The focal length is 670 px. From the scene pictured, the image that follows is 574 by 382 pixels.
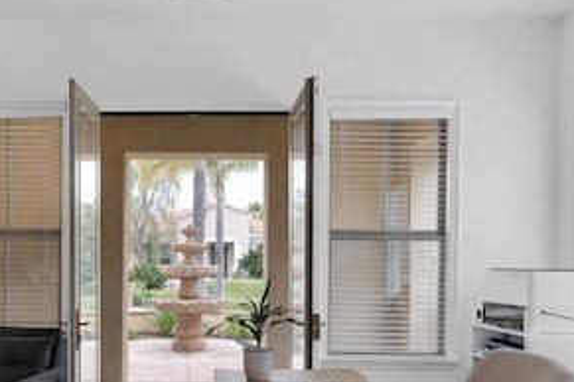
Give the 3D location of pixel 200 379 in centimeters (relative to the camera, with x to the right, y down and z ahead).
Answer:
(-97, 210, 723)

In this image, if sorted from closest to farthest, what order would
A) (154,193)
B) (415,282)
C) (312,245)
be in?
(312,245) < (415,282) < (154,193)

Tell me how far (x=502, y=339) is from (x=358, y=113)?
1685 millimetres

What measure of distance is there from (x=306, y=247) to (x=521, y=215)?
1.62 meters

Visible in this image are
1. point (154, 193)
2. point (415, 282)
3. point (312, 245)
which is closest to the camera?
point (312, 245)

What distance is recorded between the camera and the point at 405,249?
15.1 feet

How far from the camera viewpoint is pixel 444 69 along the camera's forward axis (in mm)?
4713

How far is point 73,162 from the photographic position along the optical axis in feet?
12.5

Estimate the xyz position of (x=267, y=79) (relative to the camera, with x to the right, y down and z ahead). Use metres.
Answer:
(-0.15, -0.73, 4.56)

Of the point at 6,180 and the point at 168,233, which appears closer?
the point at 6,180

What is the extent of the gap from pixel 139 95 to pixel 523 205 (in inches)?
104

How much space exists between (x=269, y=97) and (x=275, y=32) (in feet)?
1.40

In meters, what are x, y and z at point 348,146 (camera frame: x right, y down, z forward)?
(0.38, -0.28, 4.62)

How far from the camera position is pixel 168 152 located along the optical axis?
6.67 m

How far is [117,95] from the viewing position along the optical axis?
4428 millimetres

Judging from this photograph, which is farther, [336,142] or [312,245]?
[336,142]

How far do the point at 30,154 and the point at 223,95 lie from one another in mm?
1363

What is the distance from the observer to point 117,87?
14.5 feet

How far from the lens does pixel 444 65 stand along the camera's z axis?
4.72 meters

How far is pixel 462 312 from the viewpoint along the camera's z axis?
4.56 m

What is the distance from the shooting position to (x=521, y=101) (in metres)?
4.76

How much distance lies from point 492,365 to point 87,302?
2449 millimetres
